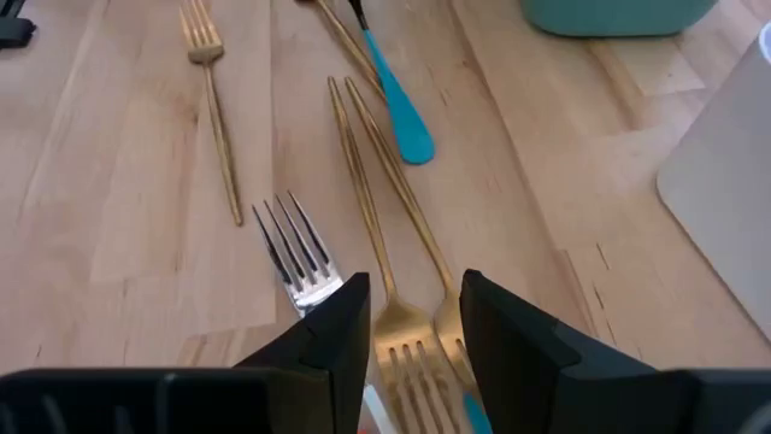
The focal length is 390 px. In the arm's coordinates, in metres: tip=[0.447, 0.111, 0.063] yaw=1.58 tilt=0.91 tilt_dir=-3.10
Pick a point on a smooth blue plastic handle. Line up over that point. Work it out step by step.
Smooth blue plastic handle: at (398, 103)
Spot straight below the gripper: (414, 347)
Gap right in the picture ~ -0.005 m
Gap up in the picture ~ 0.143 m
Picture right, in the arm's axes = (cos(yaw), sin(yaw)) = (cos(1.58), sin(1.58)) = (-0.009, 1.000)
Picture up, in the arm's axes = (-sin(yaw), cos(yaw)) = (-1.000, -0.009)
Move = gap right * picture right + gap up * picture up = -0.005 * (-0.009, 1.000) + 0.143 * (-1.000, -0.009) = (-0.143, -0.006) m
New position = tip + move = (0.447, 0.111) + (-0.143, -0.006) = (0.304, 0.105) m
Distance to move = sqrt((-0.143)**2 + (-0.006)**2) = 0.143 m
Lined up before moving (within 0.02 m)? 0.143 >= 0.02, so no
